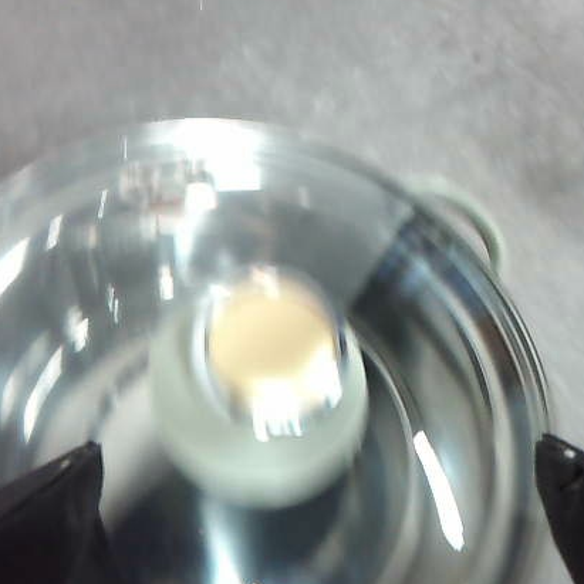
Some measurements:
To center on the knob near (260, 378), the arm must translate left.
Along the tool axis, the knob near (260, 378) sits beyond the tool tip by 0.051 meters.
